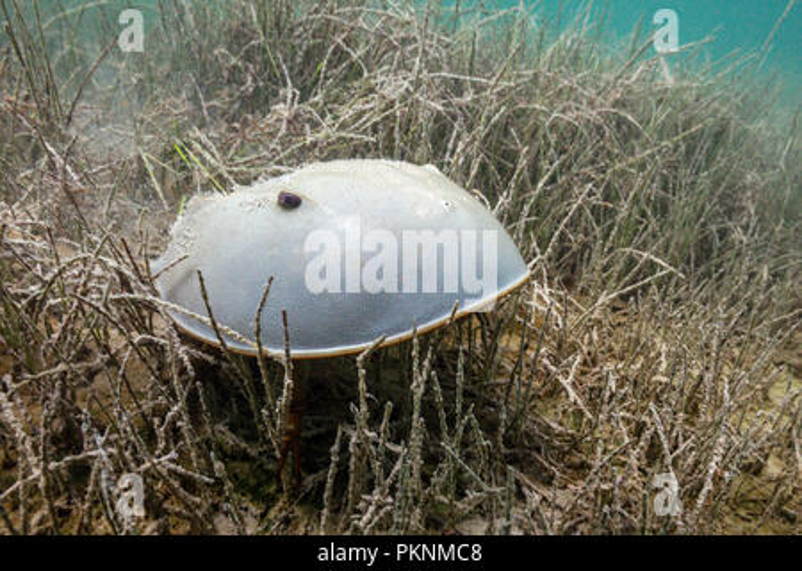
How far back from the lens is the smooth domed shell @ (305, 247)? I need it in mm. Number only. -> 369
